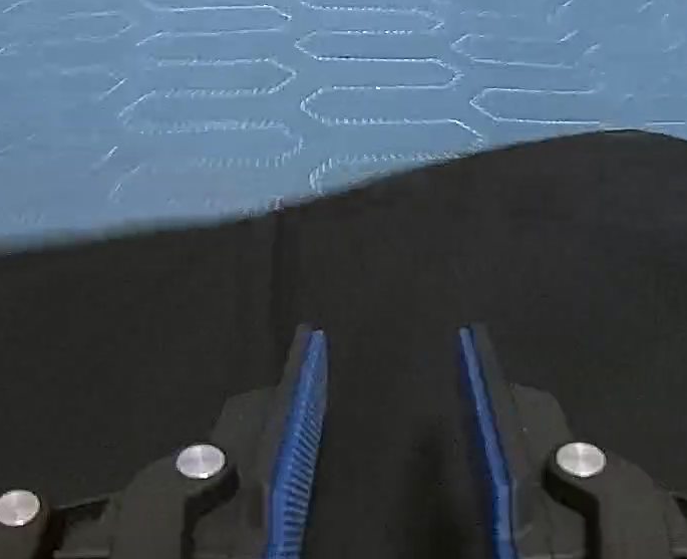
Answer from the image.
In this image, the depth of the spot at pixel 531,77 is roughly 9.5 in.
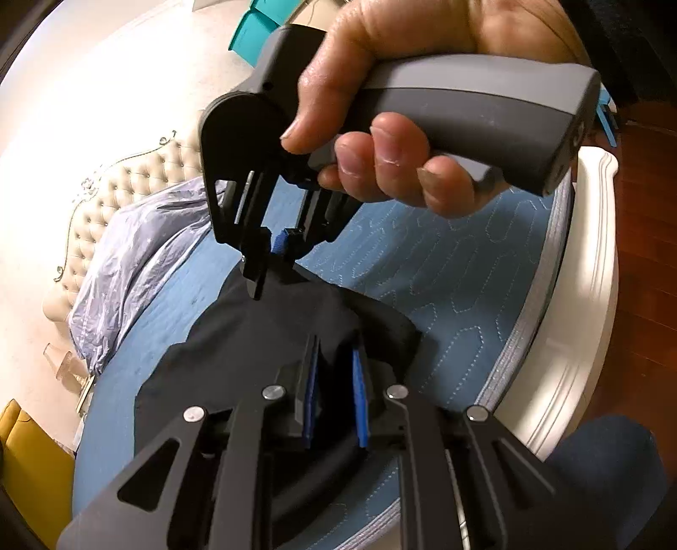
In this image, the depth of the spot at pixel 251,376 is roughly 6.5 in.
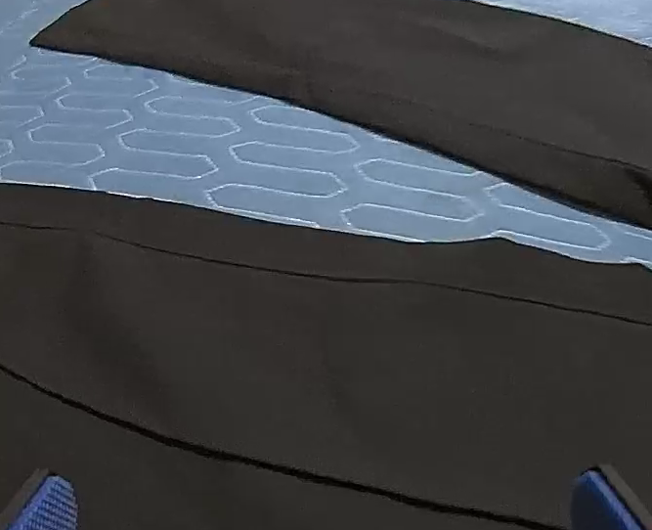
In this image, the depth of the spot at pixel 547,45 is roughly 15.8 in.
